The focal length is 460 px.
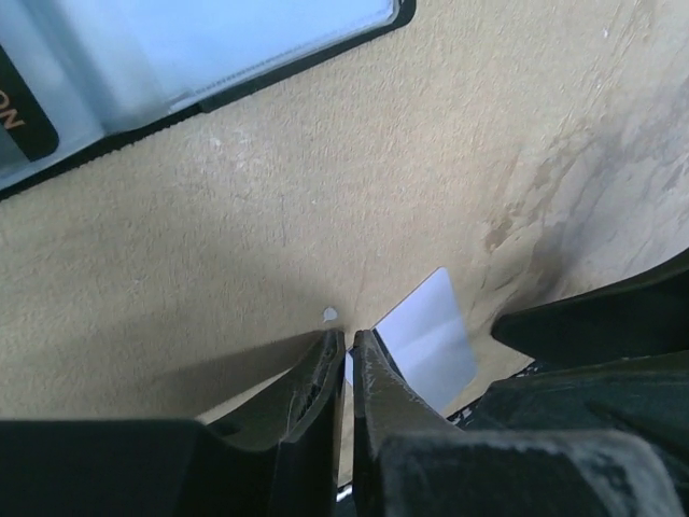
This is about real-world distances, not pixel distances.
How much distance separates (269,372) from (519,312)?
12.4 cm

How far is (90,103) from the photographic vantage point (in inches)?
3.08

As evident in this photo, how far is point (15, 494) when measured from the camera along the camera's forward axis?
3.1 centimetres

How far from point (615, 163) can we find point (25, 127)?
23.2cm

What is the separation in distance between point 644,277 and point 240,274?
0.563 feet

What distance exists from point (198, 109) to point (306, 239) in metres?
0.047

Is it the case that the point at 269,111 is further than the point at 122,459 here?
Yes

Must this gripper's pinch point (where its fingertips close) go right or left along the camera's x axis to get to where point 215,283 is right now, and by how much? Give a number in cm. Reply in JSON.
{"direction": "left", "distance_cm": 3.4}

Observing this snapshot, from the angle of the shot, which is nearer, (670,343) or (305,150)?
(305,150)

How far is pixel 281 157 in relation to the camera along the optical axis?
0.370 ft

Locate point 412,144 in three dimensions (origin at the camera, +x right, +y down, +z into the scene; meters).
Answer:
(0.020, -0.033, 0.135)

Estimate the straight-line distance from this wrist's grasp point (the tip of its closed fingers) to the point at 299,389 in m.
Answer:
0.056

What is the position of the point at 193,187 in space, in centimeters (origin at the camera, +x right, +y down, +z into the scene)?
(-3.3, -1.5, 10.4)

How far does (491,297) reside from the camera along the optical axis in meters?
0.202

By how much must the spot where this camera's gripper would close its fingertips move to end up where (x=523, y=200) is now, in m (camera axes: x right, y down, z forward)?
(0.071, -0.050, 0.035)

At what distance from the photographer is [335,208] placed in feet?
0.424

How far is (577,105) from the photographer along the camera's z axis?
175 millimetres

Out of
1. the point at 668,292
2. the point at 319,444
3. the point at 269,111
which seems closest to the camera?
the point at 319,444

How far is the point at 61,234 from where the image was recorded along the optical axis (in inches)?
3.66

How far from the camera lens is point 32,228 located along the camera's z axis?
0.090 m

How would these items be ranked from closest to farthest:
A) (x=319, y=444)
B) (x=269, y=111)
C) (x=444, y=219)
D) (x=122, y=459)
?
(x=122, y=459) < (x=319, y=444) < (x=269, y=111) < (x=444, y=219)

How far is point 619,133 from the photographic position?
8.07 inches

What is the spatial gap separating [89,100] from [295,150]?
1.84 inches

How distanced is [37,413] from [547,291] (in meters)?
0.217

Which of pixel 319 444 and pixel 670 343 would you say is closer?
pixel 319 444

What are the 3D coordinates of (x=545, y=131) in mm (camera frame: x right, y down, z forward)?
(76, -48, 171)

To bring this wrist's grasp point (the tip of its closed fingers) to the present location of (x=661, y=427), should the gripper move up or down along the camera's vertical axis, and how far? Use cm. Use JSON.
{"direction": "down", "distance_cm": 2.7}
